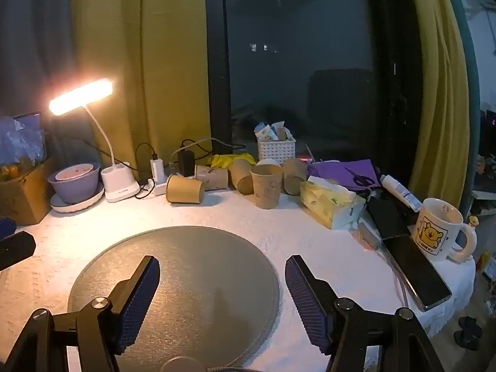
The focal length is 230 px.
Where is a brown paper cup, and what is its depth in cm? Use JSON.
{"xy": [266, 176], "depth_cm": 44.3}
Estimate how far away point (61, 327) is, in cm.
5.6
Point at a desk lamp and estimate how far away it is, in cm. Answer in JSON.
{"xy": [119, 181], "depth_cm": 59.1}
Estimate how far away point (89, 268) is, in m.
0.325
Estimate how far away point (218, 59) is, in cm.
57.5
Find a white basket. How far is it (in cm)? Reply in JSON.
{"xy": [280, 151], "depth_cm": 57.8}
